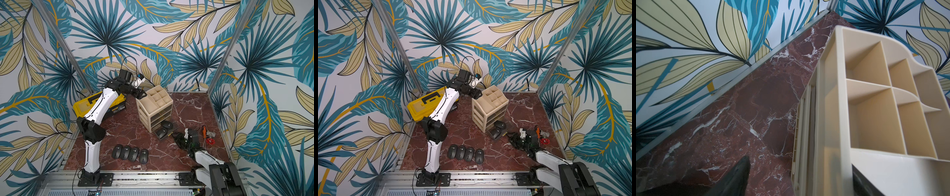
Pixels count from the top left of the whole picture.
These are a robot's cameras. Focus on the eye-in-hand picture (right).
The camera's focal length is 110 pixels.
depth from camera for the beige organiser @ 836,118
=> Approximately 85 mm.
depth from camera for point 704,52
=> Approximately 277 mm.
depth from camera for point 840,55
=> Approximately 102 mm.
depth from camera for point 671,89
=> Approximately 272 mm.
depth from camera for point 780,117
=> Approximately 363 mm.
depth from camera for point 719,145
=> Approximately 318 mm.
